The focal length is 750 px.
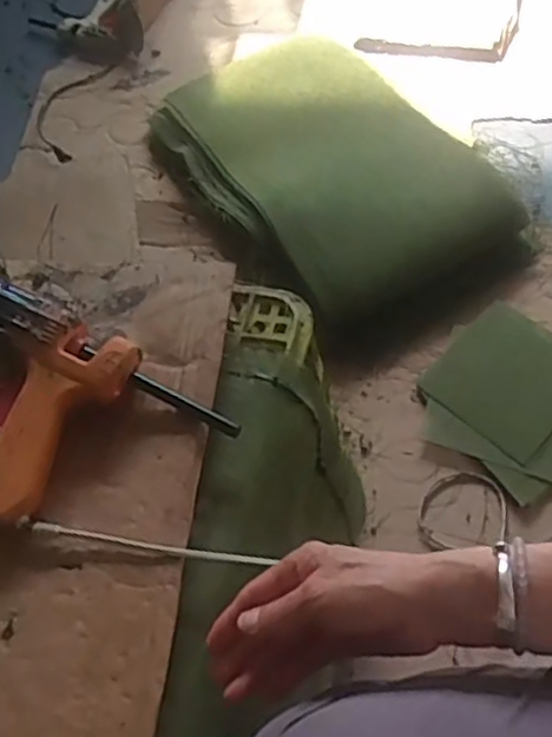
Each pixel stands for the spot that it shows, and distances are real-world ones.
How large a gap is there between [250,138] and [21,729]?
2.740 feet

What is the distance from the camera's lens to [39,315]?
2.042 ft

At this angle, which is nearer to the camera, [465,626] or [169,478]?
[465,626]

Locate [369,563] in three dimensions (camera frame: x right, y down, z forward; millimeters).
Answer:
(55, 109, 440)

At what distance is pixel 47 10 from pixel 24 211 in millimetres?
579

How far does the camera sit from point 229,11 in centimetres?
145.0

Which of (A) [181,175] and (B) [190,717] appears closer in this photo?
(B) [190,717]

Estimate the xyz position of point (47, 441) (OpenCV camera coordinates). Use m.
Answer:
(-0.170, 0.052, 0.599)

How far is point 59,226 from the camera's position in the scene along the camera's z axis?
3.921 ft

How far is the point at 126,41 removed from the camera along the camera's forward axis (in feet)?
4.639

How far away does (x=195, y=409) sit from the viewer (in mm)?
604

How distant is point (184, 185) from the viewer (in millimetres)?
1163

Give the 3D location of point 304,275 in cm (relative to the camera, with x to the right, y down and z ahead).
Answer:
(4.1, -12.8, 100.9)

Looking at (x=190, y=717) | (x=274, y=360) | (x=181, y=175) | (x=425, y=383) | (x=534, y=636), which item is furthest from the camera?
(x=181, y=175)

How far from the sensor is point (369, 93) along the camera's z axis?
3.887 feet

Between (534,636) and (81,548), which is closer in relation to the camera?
(534,636)

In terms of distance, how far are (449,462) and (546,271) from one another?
0.327 m

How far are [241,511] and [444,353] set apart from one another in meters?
0.460

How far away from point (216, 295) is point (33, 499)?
0.218 meters

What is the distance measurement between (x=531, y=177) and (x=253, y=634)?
86.3 centimetres

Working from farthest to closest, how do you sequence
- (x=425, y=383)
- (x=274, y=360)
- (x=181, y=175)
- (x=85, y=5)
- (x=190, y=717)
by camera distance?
(x=85, y=5)
(x=181, y=175)
(x=425, y=383)
(x=274, y=360)
(x=190, y=717)

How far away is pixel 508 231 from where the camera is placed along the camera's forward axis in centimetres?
103.8

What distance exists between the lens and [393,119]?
1057 millimetres
